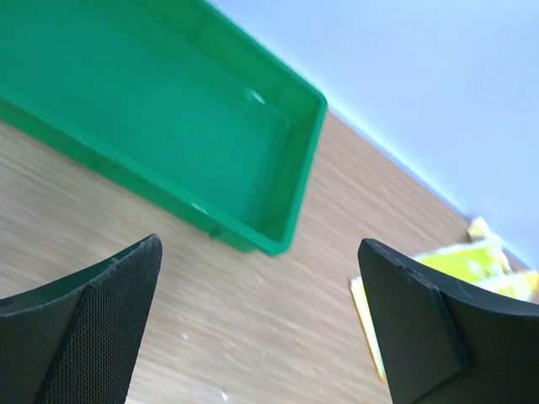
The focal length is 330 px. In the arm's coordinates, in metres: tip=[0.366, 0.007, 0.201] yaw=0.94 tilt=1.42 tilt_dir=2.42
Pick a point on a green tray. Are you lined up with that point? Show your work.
Green tray: pixel (152, 92)
Spot straight below the gripper: (156, 315)
Error right in the picture ≈ -0.047 m
Error up in the picture ≈ 0.229 m
Picture right, in the arm's axes = (cos(yaw), sin(yaw)) = (cos(0.94), sin(0.94)) = (0.590, 0.808)
Picture up, in the arm's axes = (-sin(yaw), cos(yaw)) = (-0.808, 0.590)
Move = error right · picture right + error up · picture up = -0.047 · (0.590, 0.808) + 0.229 · (-0.808, 0.590) = (-0.213, 0.097) m
Goal = tip + move = (0.366, 0.007) + (-0.213, 0.097) = (0.153, 0.104) m
Length of the move = √((-0.213)² + 0.097²) = 0.234 m
Lined up (within 0.02 m)? 0.234 ≥ 0.02, so no
